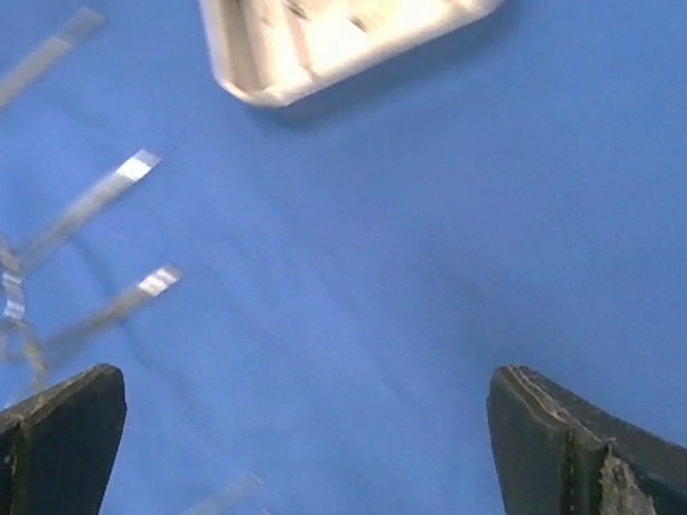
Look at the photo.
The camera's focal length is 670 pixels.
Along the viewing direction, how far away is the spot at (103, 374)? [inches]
5.2 in
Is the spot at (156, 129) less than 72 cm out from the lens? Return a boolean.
true
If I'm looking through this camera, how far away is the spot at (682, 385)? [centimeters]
26.9 cm
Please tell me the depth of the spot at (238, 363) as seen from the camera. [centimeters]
34.8 cm
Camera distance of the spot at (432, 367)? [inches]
12.2 in
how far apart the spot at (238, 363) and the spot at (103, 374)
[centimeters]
21.8 cm
